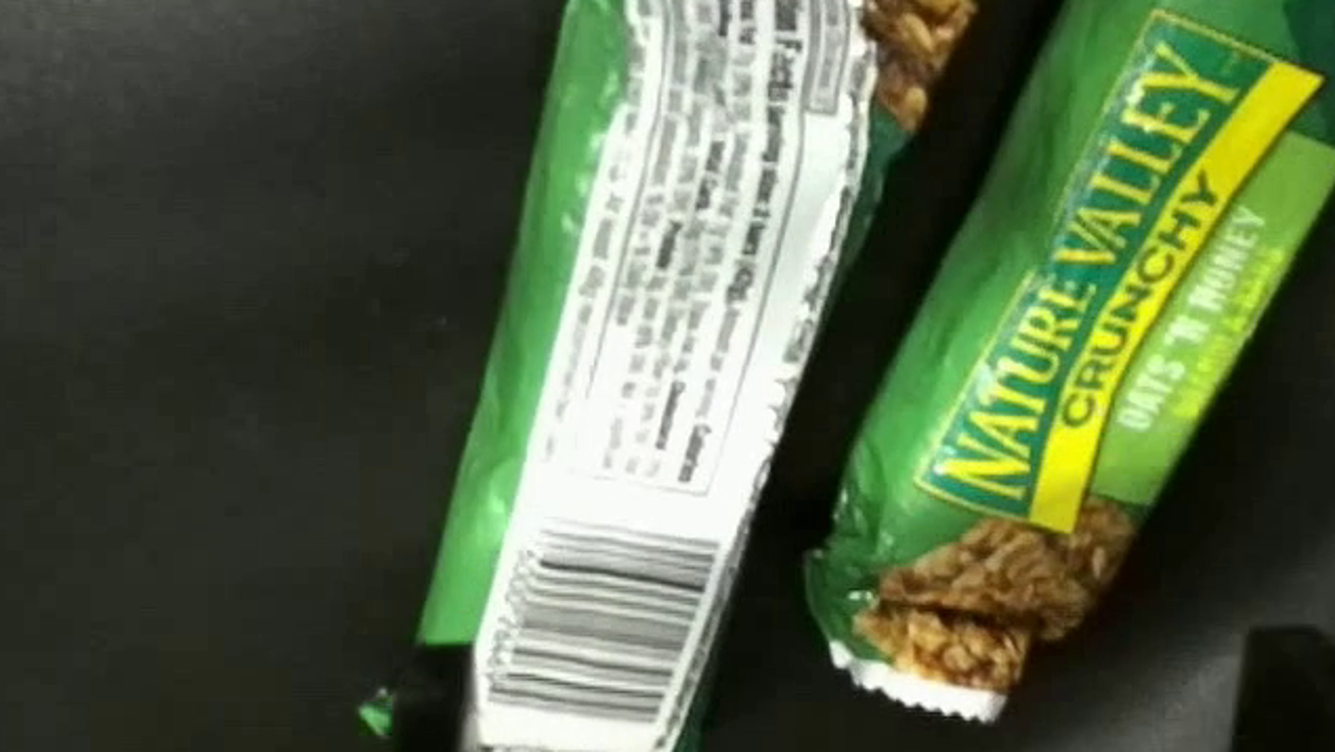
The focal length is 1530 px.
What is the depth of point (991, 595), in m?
0.219
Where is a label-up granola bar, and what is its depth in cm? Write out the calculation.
Position in the image: (1126, 255)
Edges: (986, 179), (1266, 308)
Apparent span = √((1266 - 986)² + (308 - 179)²) = 308 px
True span ≈ 4.1 cm
Distance from the camera = focal length · true span / apparent span = 1530 · 4.1 / 308 = 20.4 cm
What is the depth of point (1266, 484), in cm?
23.8
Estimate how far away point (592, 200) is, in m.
0.181
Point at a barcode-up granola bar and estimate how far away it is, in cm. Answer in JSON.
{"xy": [666, 301], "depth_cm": 18.6}
